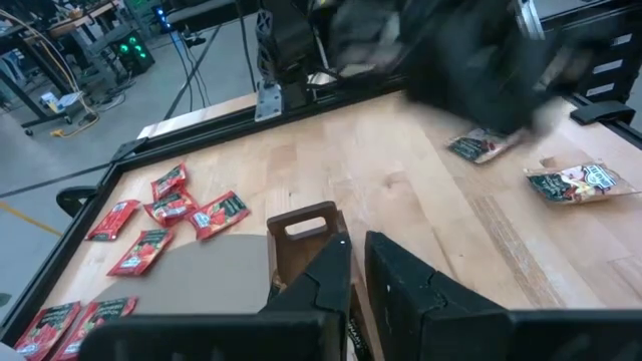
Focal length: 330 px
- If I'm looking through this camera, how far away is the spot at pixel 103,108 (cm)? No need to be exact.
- 387cm
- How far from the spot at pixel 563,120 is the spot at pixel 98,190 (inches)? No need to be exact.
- 28in
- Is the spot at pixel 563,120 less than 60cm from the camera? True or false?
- true
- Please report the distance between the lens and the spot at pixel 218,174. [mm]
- 520mm
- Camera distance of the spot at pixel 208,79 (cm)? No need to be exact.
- 350cm
